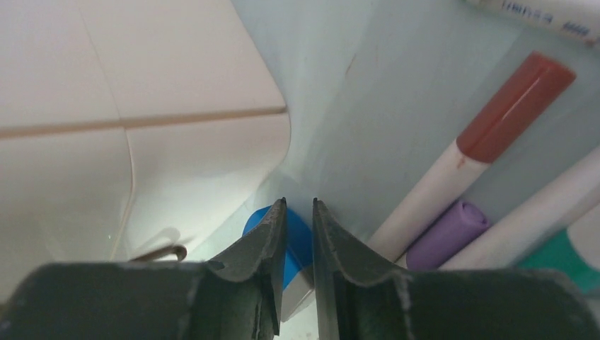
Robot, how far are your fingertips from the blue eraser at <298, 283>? The fingertips are 3.7 centimetres from the blue eraser at <298, 283>.
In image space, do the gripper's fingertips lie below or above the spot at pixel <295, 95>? In the shot, the gripper's fingertips are below the spot at pixel <295, 95>.
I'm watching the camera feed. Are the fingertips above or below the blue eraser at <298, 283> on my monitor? In the shot, the fingertips are above the blue eraser at <298, 283>.
